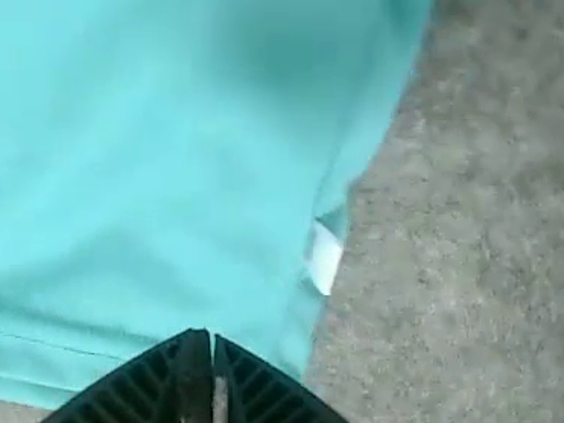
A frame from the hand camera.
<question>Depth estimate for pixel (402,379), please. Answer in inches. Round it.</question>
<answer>9 in from the camera.</answer>
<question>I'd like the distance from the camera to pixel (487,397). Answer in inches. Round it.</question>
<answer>Somewhere near 9 in.</answer>
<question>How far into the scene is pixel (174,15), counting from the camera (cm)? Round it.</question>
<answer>18 cm or so.</answer>
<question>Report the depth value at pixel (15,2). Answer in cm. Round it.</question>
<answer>Depth: 18 cm.</answer>
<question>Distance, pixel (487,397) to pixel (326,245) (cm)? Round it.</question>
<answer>Around 7 cm.</answer>
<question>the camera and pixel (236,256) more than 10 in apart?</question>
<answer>No</answer>
